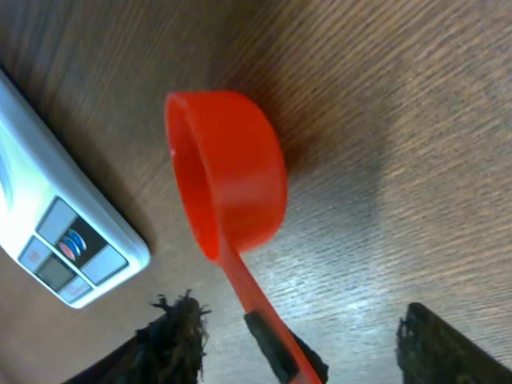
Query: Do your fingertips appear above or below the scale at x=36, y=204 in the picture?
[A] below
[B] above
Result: A
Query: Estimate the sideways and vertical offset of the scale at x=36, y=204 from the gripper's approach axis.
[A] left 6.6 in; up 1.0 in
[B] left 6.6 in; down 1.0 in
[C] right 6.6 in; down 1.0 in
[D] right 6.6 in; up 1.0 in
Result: B
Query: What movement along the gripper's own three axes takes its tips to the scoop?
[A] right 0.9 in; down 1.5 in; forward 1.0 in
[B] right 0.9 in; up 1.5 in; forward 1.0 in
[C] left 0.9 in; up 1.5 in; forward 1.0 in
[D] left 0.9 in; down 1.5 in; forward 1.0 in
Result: C
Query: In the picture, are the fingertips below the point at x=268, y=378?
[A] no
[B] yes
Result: A
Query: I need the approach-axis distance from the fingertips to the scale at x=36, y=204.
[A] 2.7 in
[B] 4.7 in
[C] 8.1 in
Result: B
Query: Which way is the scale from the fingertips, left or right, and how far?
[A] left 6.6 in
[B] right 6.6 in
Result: A
